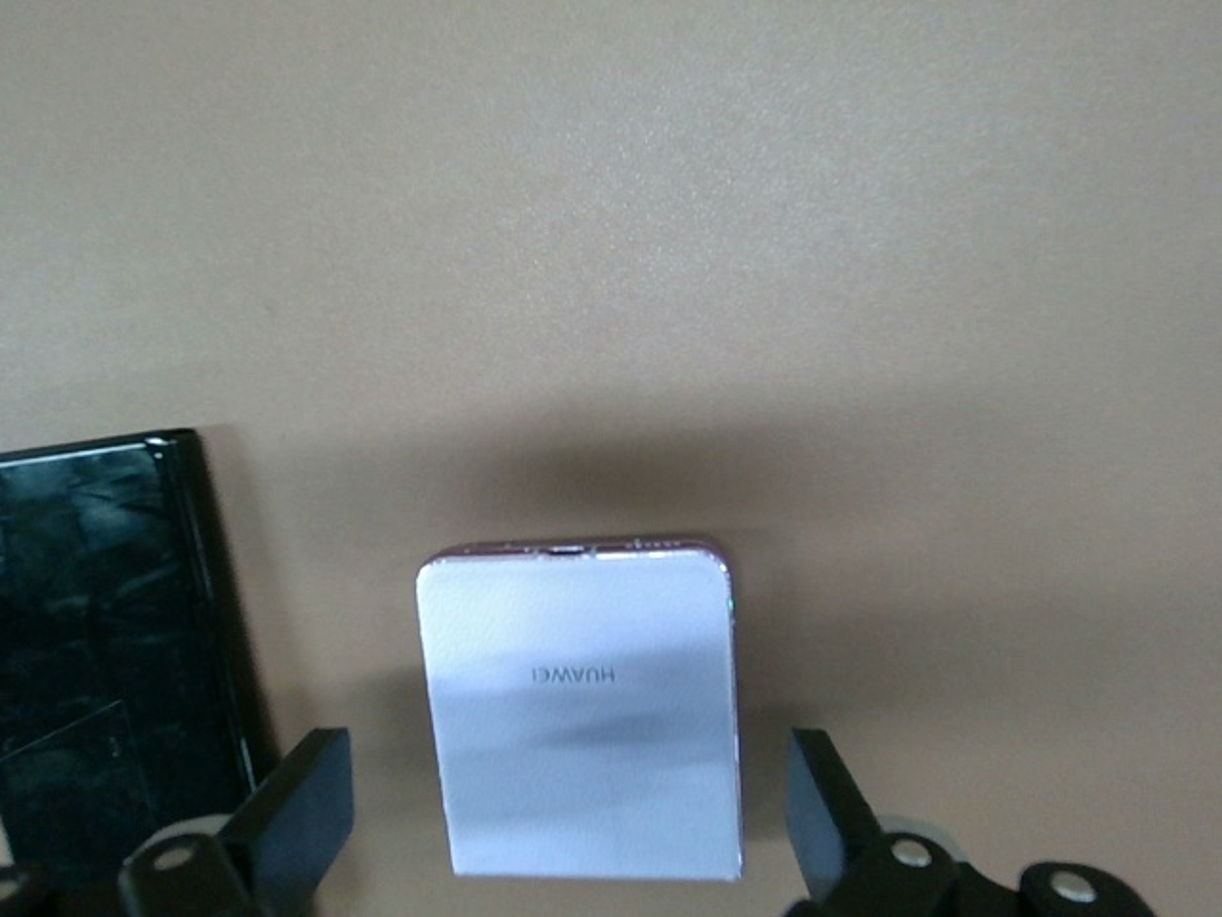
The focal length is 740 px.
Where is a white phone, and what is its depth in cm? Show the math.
Pixel: (579, 658)
Endpoints: (433, 719), (733, 706)
Span in the image = √((733 − 433)² + (719 − 706)²) = 300 px
Real span ≈ 7.1 cm
Depth = focal length × real span ÷ span in the image = 740 × 7.1 ÷ 300 = 17.5 cm
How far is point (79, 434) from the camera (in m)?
0.187
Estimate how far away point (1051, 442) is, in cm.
16.9
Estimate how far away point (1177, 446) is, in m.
0.167
